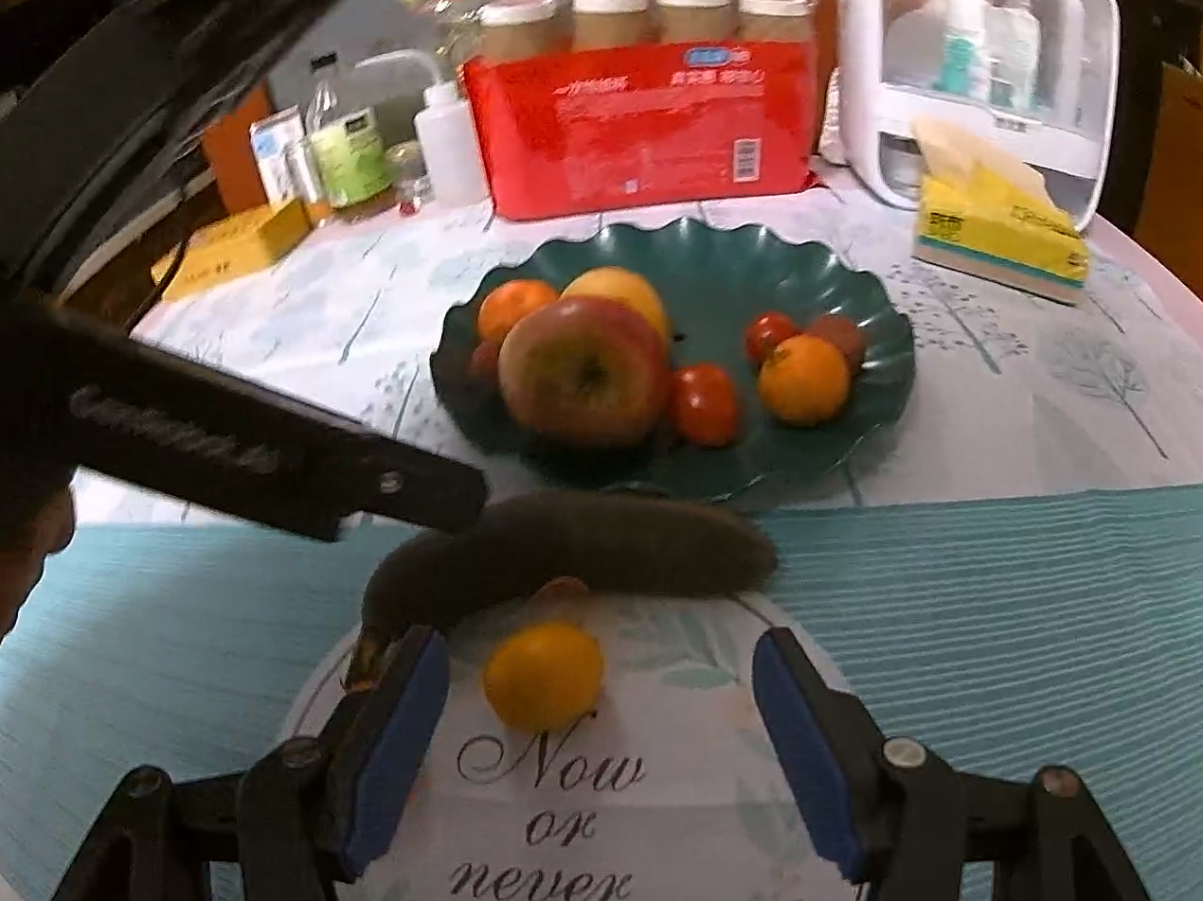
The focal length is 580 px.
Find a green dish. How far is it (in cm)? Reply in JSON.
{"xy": [716, 279], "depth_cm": 33.1}
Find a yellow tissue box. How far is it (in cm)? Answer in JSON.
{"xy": [247, 241], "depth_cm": 47.6}
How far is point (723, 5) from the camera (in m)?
0.315
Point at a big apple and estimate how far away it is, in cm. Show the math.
Position in the image: (584, 374)
Edges: (499, 363), (668, 380)
Size in the image = √((668 - 499)² + (380 - 363)²) = 170 px
Actual size ≈ 6.3 cm
Depth = focal length × actual size / size in the image = 580 × 6.3 / 170 = 21.5 cm
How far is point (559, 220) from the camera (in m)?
0.447
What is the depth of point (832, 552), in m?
0.202
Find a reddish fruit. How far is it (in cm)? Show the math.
Position in the image: (705, 403)
Edges: (705, 363), (705, 446)
Size in the image = 446 - 363 = 83 px
Actual size ≈ 3.4 cm
Depth = focal length × actual size / size in the image = 580 × 3.4 / 83 = 23.8 cm
